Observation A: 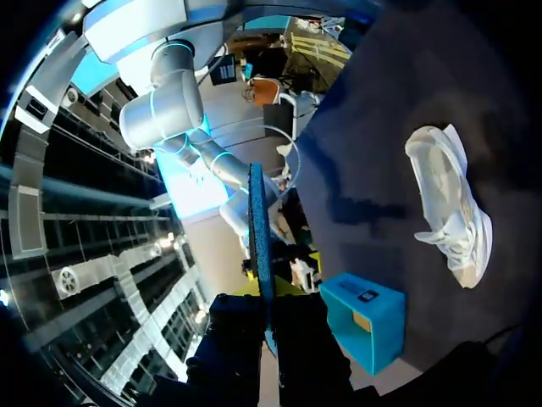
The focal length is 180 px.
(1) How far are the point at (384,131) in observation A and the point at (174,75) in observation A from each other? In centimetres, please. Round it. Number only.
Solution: 49
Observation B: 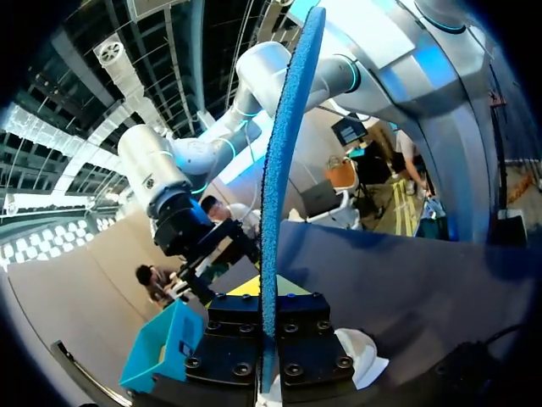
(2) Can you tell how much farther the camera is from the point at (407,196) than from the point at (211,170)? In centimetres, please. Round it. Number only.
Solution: 114
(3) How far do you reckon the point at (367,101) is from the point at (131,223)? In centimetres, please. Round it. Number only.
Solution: 294
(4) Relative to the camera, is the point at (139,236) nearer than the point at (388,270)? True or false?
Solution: False
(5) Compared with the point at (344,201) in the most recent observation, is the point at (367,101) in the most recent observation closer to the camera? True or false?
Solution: True
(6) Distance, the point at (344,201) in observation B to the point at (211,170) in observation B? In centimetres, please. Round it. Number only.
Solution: 136
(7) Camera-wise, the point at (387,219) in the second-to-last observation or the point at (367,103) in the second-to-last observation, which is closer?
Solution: point at (367,103) in the second-to-last observation
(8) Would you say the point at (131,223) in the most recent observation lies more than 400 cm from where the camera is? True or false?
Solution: False
